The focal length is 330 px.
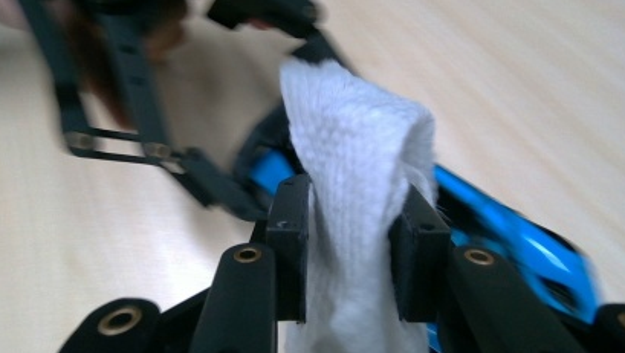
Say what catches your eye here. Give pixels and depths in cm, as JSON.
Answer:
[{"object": "car", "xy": [523, 240], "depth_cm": 11.9}, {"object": "folded white wipe", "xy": [356, 164], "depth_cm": 8.5}]

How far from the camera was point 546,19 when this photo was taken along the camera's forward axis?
0.203m

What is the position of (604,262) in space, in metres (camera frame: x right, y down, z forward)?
(0.120, 0.035, 0.137)

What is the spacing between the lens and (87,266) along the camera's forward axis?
144 mm

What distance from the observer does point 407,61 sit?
0.192 meters

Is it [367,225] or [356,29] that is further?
[356,29]

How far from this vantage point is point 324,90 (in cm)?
10.0

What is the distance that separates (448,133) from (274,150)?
9.2 centimetres

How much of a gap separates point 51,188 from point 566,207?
0.244 metres

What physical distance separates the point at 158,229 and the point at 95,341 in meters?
0.110

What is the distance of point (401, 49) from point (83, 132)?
0.168 metres

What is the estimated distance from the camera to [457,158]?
16.2 centimetres

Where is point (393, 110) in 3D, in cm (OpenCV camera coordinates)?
(2.1, -1.7, 8.7)

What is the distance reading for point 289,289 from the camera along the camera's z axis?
0.070 m

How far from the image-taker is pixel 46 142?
0.175 metres

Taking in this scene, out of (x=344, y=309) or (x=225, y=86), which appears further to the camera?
(x=225, y=86)

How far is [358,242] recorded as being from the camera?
80 mm

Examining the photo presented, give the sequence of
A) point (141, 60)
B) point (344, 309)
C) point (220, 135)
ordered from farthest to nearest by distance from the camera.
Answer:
point (220, 135)
point (141, 60)
point (344, 309)
